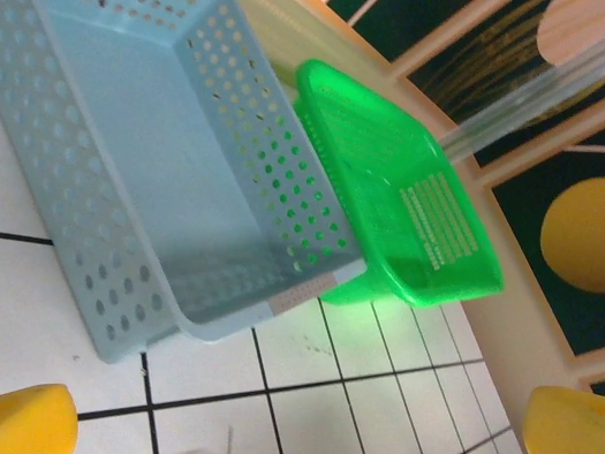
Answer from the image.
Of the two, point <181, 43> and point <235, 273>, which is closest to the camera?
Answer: point <235, 273>
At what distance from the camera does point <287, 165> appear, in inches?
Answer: 15.7 inches
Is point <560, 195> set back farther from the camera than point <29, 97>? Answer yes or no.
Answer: yes
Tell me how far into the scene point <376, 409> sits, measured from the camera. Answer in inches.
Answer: 16.9 inches
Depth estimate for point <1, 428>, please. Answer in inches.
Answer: 2.8 inches
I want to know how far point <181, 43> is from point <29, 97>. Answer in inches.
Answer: 8.8 inches
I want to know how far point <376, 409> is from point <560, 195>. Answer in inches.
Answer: 20.9 inches
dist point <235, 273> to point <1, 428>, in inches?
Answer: 11.6 inches
